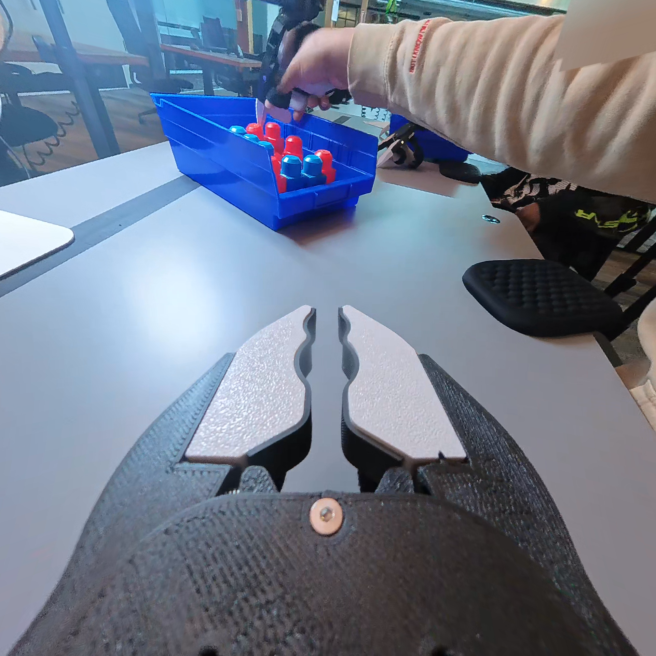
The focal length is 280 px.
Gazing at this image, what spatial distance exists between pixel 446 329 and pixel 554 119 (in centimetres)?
24.2

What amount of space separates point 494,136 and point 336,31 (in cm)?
23.8

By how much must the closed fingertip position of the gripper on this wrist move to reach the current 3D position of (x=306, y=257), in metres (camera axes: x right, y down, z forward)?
(-0.026, -0.079, 0.200)

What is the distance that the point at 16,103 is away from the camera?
1465 mm

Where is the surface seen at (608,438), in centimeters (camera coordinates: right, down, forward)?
(22.3, 8.8, 21.9)

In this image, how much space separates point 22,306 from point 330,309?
0.861 ft

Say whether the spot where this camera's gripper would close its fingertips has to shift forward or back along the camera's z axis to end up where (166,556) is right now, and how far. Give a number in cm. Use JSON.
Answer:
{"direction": "back", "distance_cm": 10.0}

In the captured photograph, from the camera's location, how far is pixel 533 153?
31.3 centimetres

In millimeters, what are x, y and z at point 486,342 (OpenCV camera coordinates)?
(161, 15, 280)

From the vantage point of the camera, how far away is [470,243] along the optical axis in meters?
0.444

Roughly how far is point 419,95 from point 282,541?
0.433 meters

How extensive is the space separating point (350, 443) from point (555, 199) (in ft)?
3.652

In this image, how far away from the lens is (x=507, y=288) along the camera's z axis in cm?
32.2

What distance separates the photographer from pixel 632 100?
24.6cm

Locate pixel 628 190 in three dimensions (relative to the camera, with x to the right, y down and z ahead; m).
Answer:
(0.324, -0.148, 0.297)

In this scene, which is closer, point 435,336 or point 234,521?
point 234,521

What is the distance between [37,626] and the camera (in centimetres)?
4.1

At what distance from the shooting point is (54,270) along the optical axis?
266mm

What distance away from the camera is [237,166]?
0.355 meters

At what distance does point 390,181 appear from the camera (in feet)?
2.379

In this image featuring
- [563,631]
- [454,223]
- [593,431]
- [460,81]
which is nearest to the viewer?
[563,631]

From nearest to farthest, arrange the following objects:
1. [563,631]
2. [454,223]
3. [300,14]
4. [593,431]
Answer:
1. [563,631]
2. [593,431]
3. [300,14]
4. [454,223]

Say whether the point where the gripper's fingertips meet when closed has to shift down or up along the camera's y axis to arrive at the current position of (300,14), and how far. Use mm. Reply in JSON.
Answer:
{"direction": "up", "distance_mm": 388}

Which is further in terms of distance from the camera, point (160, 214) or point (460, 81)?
point (160, 214)

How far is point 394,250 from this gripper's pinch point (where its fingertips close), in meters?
0.282

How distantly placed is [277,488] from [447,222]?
496mm

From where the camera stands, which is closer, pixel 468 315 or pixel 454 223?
pixel 468 315
